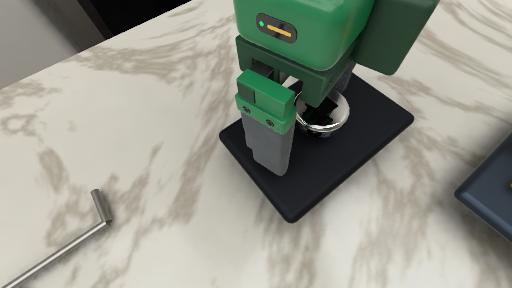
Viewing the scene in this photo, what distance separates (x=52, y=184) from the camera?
245 mm

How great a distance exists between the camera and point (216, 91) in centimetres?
29.2

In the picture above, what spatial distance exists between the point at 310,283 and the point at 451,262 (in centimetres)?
11.5

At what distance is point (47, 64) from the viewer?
2.195ft

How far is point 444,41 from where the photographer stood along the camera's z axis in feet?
1.012

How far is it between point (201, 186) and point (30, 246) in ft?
0.539

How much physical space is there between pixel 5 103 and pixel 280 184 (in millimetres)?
380

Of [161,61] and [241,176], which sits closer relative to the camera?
[241,176]

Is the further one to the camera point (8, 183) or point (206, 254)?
point (8, 183)

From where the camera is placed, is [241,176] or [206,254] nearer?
[206,254]

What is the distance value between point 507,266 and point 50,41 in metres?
0.966

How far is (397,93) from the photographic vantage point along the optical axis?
0.893ft

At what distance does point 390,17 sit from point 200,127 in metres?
0.213

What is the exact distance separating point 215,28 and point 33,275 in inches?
13.90

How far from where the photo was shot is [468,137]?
0.239 metres

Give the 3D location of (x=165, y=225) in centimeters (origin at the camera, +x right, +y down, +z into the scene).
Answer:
(-8.4, 7.6, 21.6)

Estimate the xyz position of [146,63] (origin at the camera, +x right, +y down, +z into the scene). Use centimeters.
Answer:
(-15.4, -11.3, 32.7)

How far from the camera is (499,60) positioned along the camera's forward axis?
0.939 ft

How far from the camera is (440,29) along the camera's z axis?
320 millimetres

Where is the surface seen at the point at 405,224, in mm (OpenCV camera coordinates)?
(131, 71, 203)

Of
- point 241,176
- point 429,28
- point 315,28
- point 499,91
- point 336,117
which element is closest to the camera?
point 315,28

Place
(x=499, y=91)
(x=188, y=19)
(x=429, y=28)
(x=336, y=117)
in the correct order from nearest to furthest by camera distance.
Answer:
(x=336, y=117), (x=499, y=91), (x=429, y=28), (x=188, y=19)

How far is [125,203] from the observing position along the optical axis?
0.229 meters
